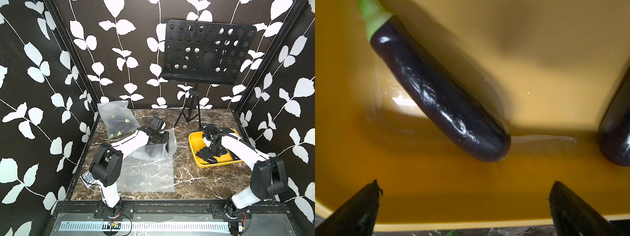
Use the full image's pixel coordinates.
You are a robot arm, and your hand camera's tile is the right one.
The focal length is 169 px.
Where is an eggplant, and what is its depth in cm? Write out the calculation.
Pixel: (431, 85)
Edges: (362, 15), (502, 158)
Size in pixels = sqrt((502 - 362)^2 + (158 - 15)^2) = 200 px
Real size ≈ 14.7 cm
Depth = focal length * real size / size in pixels = 169 * 14.7 / 200 = 12.4 cm
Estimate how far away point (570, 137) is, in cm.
20.0
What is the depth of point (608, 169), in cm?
19.3
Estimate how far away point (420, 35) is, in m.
0.134
